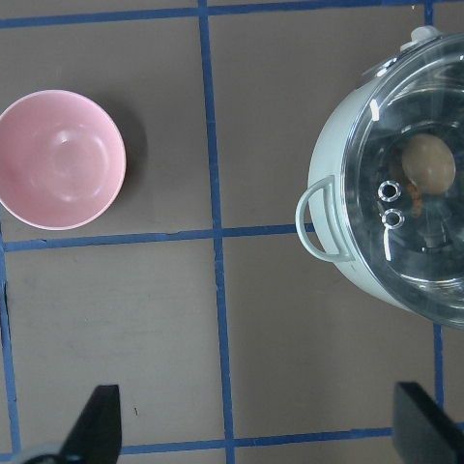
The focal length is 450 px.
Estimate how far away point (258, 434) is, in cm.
50.4
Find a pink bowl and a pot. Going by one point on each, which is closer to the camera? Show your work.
Pink bowl: pixel (56, 157), depth ≈ 47.9 cm
Pot: pixel (413, 197), depth ≈ 42.8 cm
Depths: 42.8 < 47.9
Closer to the camera: pot
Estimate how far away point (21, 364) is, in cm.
49.8
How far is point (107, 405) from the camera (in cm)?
13.1
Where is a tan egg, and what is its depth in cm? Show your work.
Position in the image: (427, 161)
Opposite edges: (409, 140), (449, 187)
Size in pixels = √((449 − 409)² + (187 − 140)²) = 62 px
True size ≈ 5.8 cm
Distance = focal length × true size / size in pixels = 450 × 5.8 / 62 = 42.1 cm
